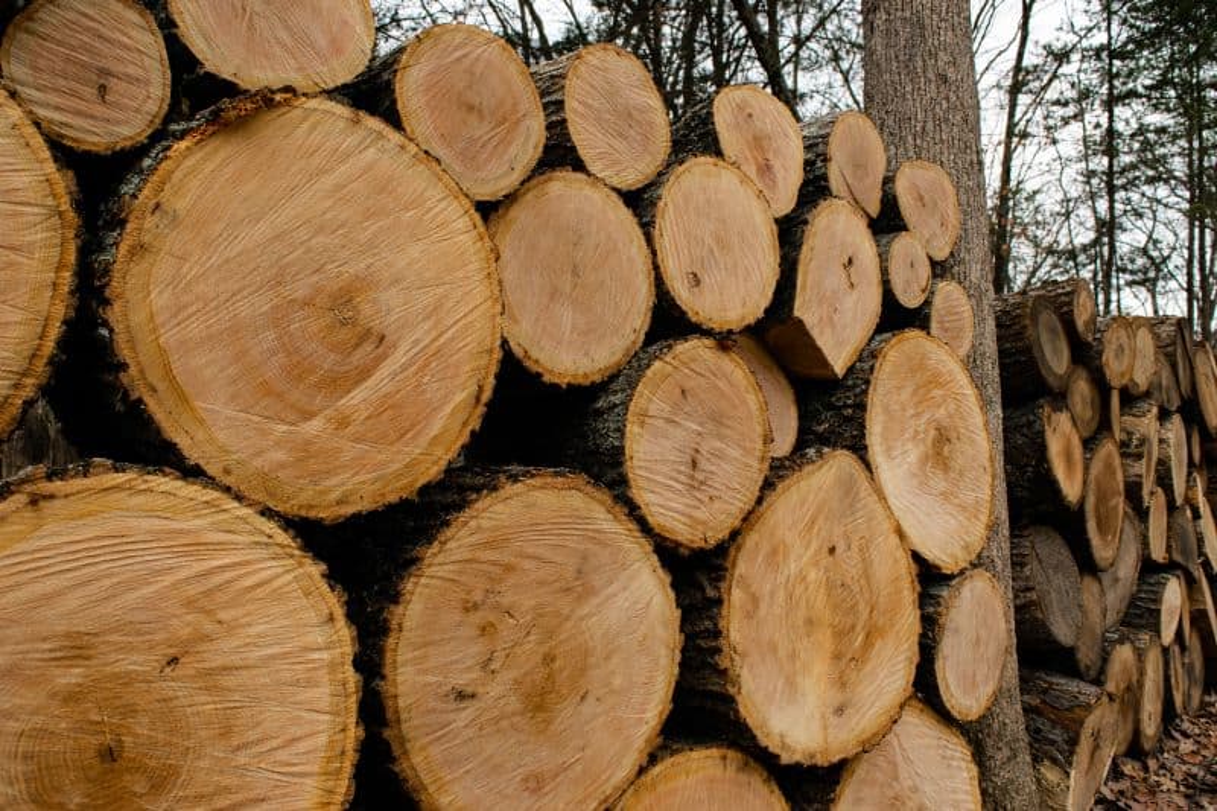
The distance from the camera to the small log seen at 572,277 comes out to 171 cm.
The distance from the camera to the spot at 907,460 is 211 cm.
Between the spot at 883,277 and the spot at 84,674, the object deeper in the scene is the spot at 883,277.
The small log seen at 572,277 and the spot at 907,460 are 73 cm apart.
